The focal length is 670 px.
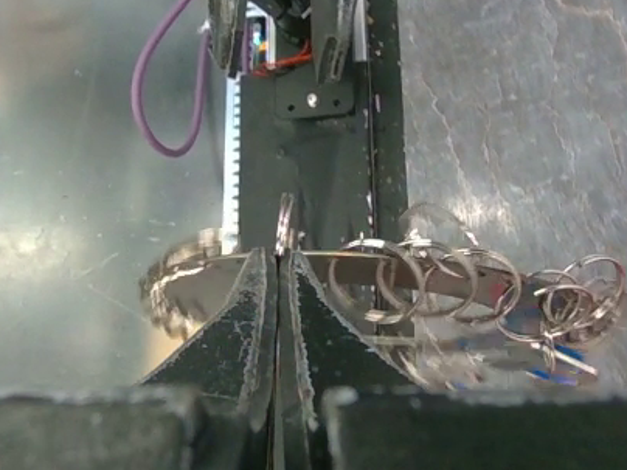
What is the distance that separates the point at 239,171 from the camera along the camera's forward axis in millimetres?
582

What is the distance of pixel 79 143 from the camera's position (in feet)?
2.051

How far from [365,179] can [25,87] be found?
36.3cm

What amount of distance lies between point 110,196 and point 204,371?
0.551m

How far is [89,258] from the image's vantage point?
0.596 meters

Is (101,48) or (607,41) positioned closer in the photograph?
(607,41)

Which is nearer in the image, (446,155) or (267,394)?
(267,394)

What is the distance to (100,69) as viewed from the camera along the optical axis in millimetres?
639

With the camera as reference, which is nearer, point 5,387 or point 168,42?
point 5,387

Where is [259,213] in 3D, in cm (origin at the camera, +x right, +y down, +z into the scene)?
(-4.6, -1.9, 56.8)

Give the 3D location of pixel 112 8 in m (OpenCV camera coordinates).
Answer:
(-0.203, -0.229, 0.652)

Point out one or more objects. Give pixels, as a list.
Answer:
- keyring (379, 275)

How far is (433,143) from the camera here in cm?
55.1

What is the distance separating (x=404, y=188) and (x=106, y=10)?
35.7 centimetres

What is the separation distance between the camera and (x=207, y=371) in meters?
0.084

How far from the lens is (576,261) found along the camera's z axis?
50.8 cm

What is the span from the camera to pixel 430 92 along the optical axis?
0.561m

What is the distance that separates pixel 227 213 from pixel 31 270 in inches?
7.62
